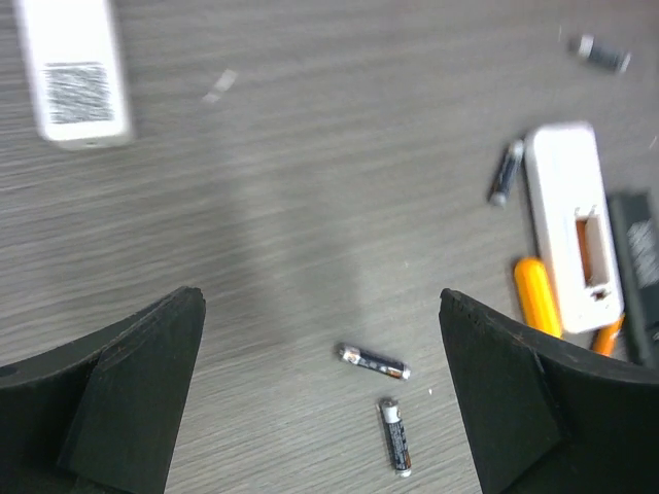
Taken left-right from the claw, the orange battery @ (533, 288) is located 0.129 m to the right.
Taken left-right from the claw, the dark battery @ (353, 355) is located 0.016 m to the right.
Taken left-right from the claw, the white remote @ (69, 41) is located 0.115 m to the left.
Depth-wise, along the approach, the white remote @ (69, 41) lies in front of the fingers by 0.109 m.
